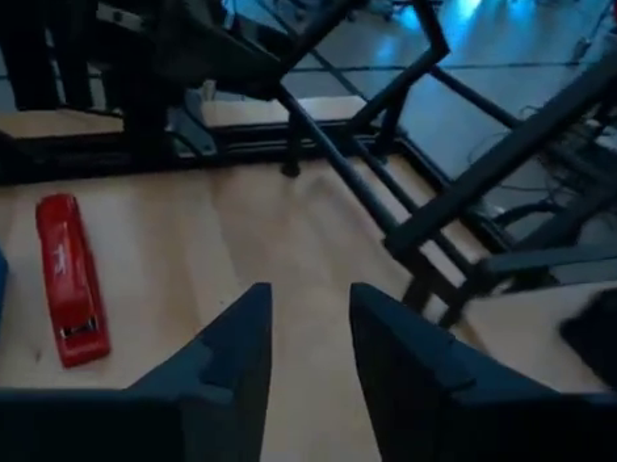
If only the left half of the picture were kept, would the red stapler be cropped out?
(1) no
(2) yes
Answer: 1
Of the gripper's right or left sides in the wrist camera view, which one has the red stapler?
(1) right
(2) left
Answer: 2
